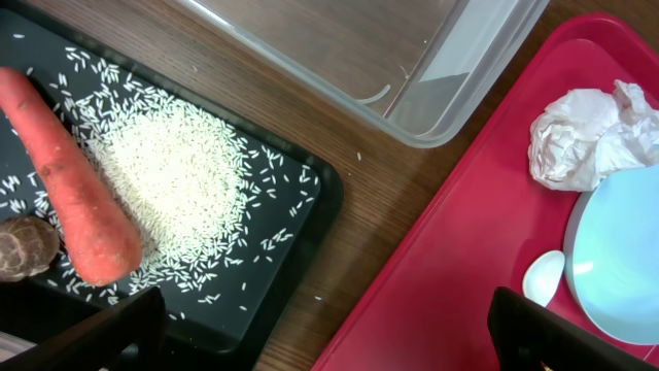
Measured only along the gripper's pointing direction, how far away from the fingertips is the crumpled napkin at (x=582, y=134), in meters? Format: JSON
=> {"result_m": 0.167}
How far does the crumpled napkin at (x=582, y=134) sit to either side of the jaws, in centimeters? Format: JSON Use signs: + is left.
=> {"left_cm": -18.8}
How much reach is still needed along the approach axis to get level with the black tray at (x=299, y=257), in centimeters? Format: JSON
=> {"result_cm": 13.8}
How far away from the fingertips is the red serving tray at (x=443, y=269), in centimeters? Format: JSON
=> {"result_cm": 21.1}
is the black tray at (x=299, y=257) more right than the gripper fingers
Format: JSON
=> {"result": false}
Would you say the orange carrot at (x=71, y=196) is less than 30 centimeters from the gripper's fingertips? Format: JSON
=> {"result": true}
